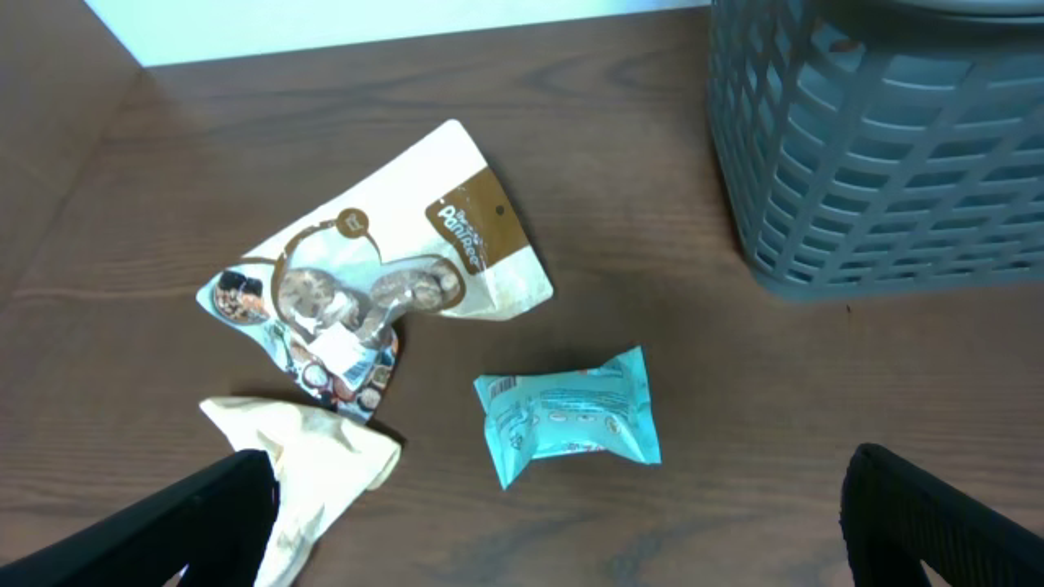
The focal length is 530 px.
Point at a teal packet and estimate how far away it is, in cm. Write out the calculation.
Location: (560, 414)
Edges: (486, 435), (650, 405)
Apparent size = sqrt((650 - 486)^2 + (435 - 405)^2) = 167 px
Actual size: about 11.2 cm
Distance from the camera = focal length * actual size / apparent size = 530 * 11.2 / 167 = 35.5 cm
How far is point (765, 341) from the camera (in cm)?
39.2
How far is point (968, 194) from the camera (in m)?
0.263
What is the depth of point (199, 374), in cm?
45.0
